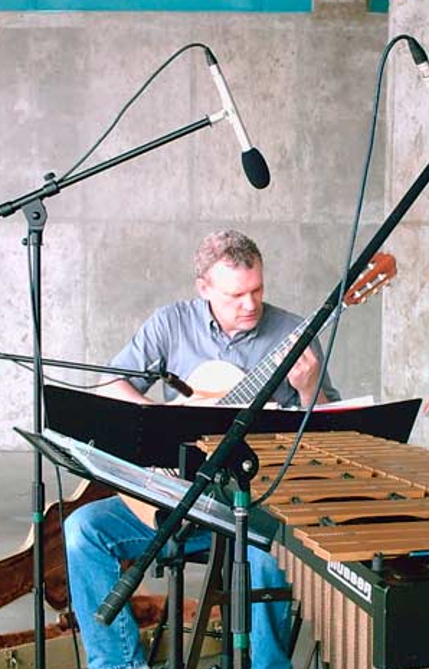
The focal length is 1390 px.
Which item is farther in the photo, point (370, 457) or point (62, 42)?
point (62, 42)

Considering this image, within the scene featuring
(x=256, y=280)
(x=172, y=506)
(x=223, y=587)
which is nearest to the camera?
(x=172, y=506)

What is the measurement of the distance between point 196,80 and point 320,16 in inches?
37.8

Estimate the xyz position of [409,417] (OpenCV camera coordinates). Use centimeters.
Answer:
(55, 23, 394)

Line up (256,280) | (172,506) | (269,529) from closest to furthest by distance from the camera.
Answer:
1. (172,506)
2. (269,529)
3. (256,280)

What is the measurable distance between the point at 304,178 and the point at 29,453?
2747 mm

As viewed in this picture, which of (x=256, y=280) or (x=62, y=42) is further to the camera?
(x=62, y=42)

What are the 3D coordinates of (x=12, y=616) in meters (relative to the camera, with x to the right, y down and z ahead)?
(-0.79, 1.10, 5.43)

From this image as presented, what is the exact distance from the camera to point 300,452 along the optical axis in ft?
11.7

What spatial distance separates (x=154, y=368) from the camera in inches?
137

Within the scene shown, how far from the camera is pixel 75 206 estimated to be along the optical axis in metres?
9.80

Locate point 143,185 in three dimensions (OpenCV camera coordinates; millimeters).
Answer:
(-502, -1051, 9786)

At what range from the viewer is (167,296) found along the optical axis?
980 cm

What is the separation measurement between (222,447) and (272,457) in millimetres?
970

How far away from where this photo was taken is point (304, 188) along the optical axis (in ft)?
31.7

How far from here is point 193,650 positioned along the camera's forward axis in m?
3.64

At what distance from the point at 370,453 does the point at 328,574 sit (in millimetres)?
977

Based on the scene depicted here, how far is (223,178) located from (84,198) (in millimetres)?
998

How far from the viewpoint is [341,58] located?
9.59m

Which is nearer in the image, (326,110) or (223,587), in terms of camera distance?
(223,587)

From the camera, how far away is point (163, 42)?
32.0ft

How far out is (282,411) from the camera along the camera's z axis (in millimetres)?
3790

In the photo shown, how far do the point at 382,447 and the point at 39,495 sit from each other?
3.13 feet
